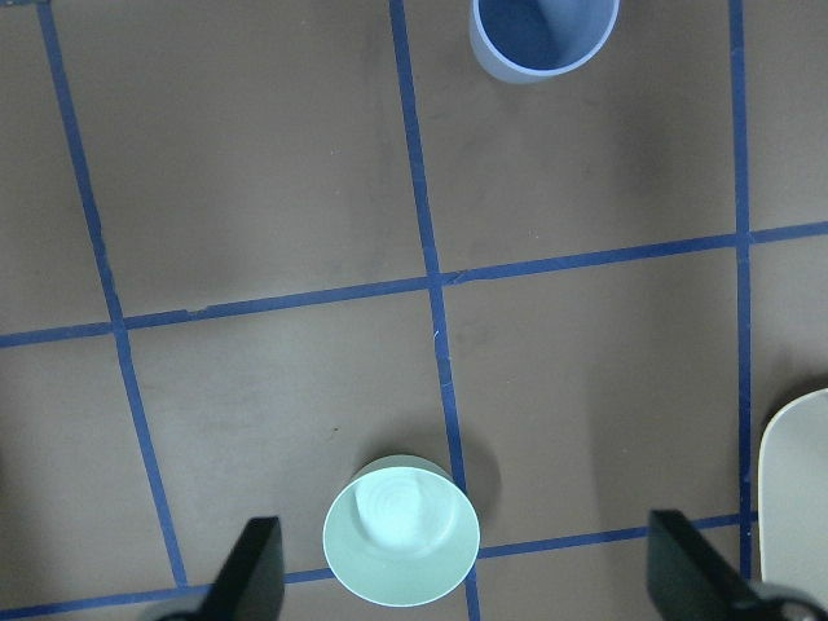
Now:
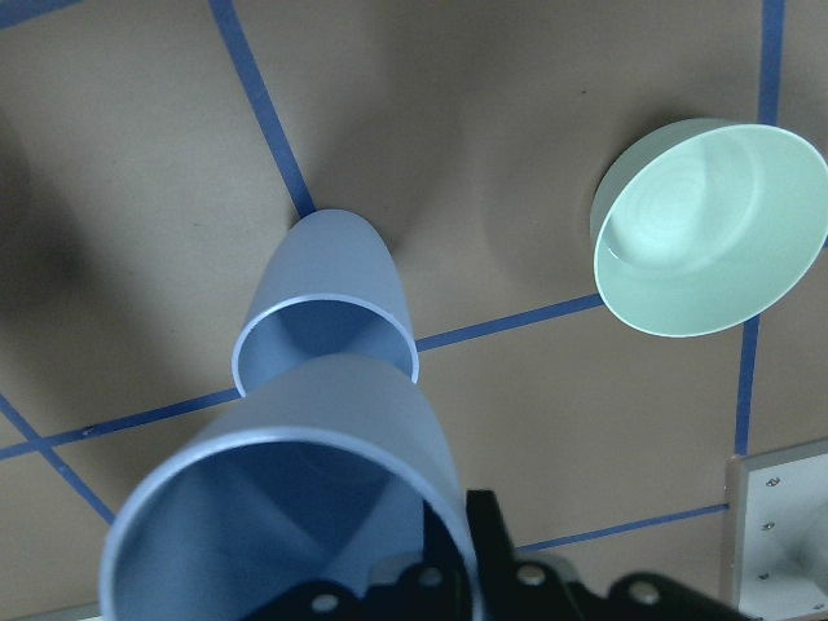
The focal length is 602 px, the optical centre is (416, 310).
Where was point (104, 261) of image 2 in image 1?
[17, 488]
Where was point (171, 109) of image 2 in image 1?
[86, 403]
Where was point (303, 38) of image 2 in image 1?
[171, 377]
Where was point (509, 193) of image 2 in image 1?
[291, 484]
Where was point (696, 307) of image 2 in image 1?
[409, 584]
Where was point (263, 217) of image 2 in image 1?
[128, 476]
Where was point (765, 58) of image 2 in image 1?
[449, 425]
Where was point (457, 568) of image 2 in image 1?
on the gripper
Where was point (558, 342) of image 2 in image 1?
[327, 599]
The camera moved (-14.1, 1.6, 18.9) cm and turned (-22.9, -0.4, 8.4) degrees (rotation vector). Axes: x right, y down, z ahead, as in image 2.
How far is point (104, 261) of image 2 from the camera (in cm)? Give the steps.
Match in image 1: (17, 488)
Lens distortion: small
Corrected for the turn = (17, 488) rotated by (22.9, 0.4, -8.4) degrees = (55, 295)
Parallax in x = 55 - 104 = -49 px
Pixels from centre = 55 - 416 = -361 px
Depth = (focal length × move right - pixels from centre × move ahead) / parallax = (602 × (-14.1) - (-361) × 18.9) / (-49) = (-8488.2 - (-6822.9)) / (-49) = -1665.3 / (-49) = 34.0 cm
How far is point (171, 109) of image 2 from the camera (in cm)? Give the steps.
Match in image 1: (86, 403)
Lens distortion: small
Corrected for the turn = (86, 403) rotated by (22.9, 0.4, -8.4) degrees = (90, 208)
Parallax in y = 208 - 109 = 99 px
Pixels from centre = 208 - 310 = -102 px
Depth = (focal length × move down - pixels from centre × move ahead) / parallax = (602 × 1.6 - (-102) × 18.9) / 99 = (963.2 - (-1927.8)) / 99 = 2891 / 99 = 29.2 cm
